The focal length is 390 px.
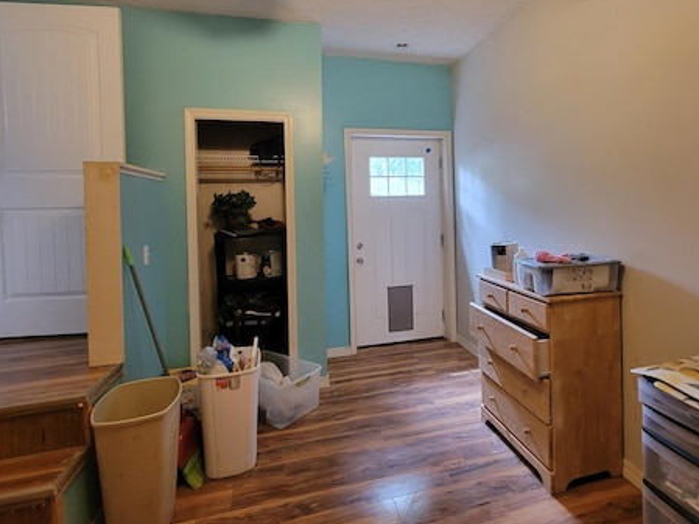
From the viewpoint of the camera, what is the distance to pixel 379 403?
2.85 meters

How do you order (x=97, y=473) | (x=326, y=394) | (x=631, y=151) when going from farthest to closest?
(x=326, y=394) → (x=97, y=473) → (x=631, y=151)

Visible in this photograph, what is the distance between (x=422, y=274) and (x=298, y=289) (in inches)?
53.2

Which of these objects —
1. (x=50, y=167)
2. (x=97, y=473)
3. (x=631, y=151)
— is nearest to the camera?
(x=631, y=151)

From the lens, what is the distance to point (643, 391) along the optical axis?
1.33 m

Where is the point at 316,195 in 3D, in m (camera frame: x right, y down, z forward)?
(-0.21, -0.51, 2.95)

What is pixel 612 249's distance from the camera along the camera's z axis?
5.94 ft

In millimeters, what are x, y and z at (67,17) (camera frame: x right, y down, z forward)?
(-1616, -1445, 2420)

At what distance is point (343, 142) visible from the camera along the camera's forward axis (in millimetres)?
3479

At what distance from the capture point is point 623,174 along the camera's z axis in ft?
5.54

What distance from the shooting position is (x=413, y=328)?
3908 mm

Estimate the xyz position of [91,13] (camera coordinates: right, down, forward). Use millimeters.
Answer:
(-1500, -1489, 2426)

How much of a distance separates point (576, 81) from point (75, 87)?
2.91 metres

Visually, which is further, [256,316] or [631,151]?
[256,316]

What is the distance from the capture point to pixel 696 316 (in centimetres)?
144

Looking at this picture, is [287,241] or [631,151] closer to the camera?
[631,151]

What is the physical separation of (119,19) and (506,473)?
3.37 meters

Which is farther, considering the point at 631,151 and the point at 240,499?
the point at 240,499

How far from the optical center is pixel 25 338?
2672mm

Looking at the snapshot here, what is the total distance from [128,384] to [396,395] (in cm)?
165

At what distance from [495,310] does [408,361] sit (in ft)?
4.67

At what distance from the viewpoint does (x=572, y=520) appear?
1.71 m

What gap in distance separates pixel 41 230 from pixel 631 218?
325cm
